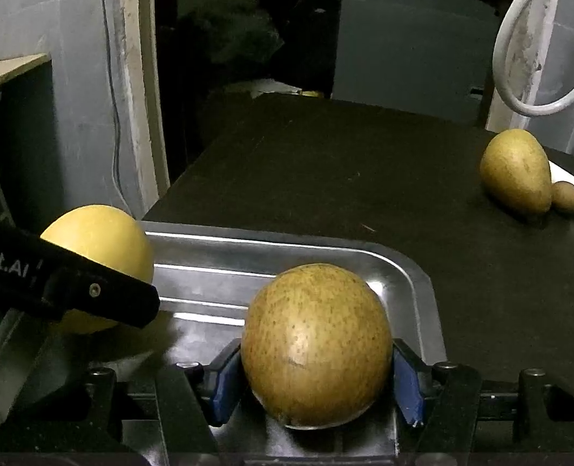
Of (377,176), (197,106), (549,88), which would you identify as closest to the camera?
(377,176)

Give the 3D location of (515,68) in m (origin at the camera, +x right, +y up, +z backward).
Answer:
(0.382, 0.290, -0.572)

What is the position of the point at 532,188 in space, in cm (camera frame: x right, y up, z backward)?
(16.6, 3.3, -23.9)

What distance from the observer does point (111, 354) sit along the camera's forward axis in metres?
0.17

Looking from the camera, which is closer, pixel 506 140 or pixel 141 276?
pixel 141 276

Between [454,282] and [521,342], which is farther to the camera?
[454,282]

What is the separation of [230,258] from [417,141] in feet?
0.76

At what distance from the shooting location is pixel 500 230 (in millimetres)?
253

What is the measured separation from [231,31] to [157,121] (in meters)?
0.76

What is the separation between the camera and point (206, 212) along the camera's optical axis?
0.26m

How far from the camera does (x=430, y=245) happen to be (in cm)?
23.9

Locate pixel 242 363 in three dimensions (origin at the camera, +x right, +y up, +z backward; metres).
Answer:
(-0.015, -0.042, -0.125)

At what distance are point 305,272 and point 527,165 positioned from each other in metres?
0.20

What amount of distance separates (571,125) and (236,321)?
67.5 centimetres

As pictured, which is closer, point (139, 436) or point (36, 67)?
point (139, 436)

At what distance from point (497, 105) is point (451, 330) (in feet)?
2.01

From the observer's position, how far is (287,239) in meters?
0.21

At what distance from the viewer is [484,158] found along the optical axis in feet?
0.88

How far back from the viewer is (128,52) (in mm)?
735

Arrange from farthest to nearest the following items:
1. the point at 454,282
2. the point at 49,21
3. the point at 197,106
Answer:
1. the point at 197,106
2. the point at 49,21
3. the point at 454,282

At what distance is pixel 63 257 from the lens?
10.4cm

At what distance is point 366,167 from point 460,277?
0.13 meters

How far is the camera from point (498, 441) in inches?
5.12
